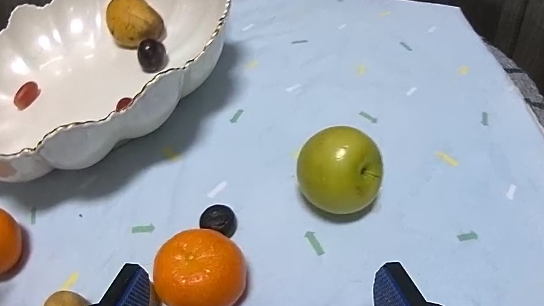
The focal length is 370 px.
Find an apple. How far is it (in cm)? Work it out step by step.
Location: (339, 169)
Edges: (339, 125), (339, 215)
Apparent size = 215 - 125 = 90 px
True size ≈ 4.7 cm
Depth = focal length × true size / apparent size = 370 × 4.7 / 90 = 19.3 cm
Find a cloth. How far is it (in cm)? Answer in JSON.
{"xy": [437, 91], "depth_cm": 27.4}
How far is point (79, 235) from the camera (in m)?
0.21
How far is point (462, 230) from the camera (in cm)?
19.1
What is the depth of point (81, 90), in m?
0.31
